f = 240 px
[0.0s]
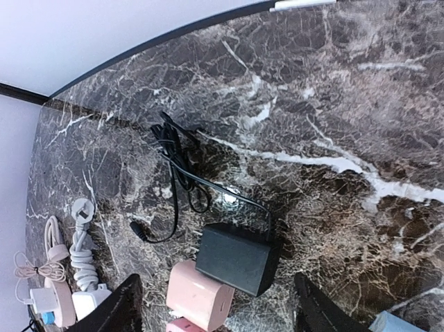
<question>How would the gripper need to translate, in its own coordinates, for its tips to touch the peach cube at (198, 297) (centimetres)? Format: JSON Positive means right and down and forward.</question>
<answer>{"right_cm": -1.3, "down_cm": 5.6, "forward_cm": 3.0}</answer>
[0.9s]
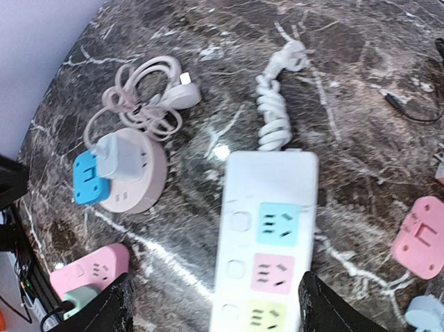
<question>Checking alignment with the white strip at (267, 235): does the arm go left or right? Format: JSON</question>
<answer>{"value": "right"}</answer>
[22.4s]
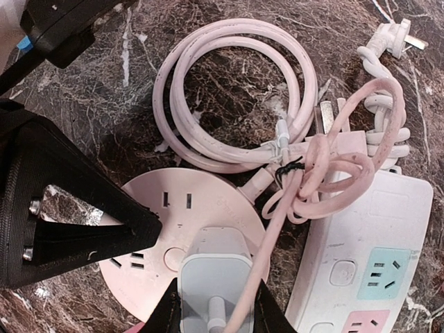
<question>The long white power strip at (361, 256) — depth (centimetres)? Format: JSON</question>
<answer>{"value_cm": 11.0}</answer>
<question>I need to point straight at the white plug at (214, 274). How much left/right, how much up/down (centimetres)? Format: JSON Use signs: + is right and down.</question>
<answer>{"right_cm": -0.1, "down_cm": -2.2}</answer>
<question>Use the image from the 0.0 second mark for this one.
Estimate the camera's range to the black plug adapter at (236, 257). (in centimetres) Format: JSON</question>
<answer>{"value_cm": 13.6}</answer>
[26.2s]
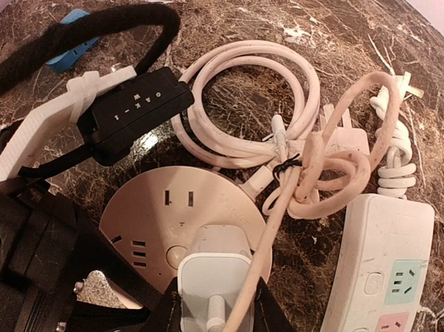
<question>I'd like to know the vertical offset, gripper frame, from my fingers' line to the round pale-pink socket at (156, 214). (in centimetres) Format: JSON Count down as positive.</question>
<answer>{"down_cm": -0.8}</answer>
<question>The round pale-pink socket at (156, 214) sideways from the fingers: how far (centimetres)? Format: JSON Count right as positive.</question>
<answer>{"right_cm": -3.3}</answer>
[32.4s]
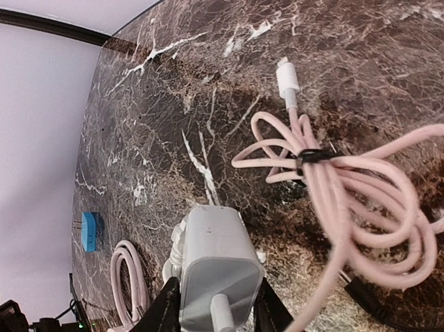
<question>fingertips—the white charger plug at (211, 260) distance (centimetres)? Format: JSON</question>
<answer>{"value_cm": 2.7}</answer>
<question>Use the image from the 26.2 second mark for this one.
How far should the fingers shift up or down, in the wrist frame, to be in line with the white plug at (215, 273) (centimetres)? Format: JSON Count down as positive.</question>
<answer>{"down_cm": -2.0}</answer>
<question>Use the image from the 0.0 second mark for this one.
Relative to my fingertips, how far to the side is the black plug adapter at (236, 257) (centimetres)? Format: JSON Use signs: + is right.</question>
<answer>{"right_cm": 1.2}</answer>
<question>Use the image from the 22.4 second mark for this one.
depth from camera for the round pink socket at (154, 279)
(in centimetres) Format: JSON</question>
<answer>{"value_cm": 11.7}</answer>
